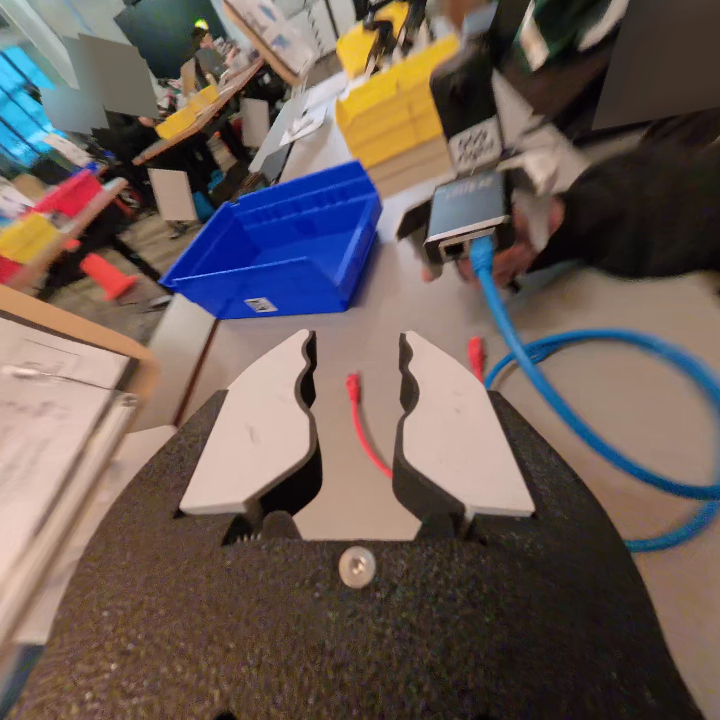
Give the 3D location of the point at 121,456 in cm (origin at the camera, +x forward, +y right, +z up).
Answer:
(42.2, -33.3, -13.5)

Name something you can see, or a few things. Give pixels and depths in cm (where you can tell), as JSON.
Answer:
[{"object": "switch", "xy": [465, 212], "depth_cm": 19.3}, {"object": "grey tabletop", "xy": [428, 308], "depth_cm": 36.0}, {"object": "red ethernet cord", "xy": [357, 423]}, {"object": "blue bin", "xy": [280, 241], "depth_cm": 58.2}, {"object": "blue ethernet cord", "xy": [545, 393]}]

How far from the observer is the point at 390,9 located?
1156mm

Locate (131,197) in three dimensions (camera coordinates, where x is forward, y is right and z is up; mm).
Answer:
(4095, -3099, 2204)

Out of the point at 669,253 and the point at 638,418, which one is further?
the point at 669,253

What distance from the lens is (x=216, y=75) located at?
11.573 feet

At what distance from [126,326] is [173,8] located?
5075 mm

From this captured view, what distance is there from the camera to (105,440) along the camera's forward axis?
11.08 inches

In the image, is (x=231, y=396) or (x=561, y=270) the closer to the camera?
(x=231, y=396)

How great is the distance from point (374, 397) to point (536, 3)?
1.18 meters

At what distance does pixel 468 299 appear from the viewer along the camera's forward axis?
0.34 metres

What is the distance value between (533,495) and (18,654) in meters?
0.54

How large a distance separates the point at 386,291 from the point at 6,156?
666.3 centimetres

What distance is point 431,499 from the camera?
68 millimetres

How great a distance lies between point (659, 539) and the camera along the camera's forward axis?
0.588 ft

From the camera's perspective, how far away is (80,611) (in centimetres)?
4.7

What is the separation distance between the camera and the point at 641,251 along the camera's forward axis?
26.4 cm

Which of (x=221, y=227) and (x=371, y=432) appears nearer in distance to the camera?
(x=371, y=432)
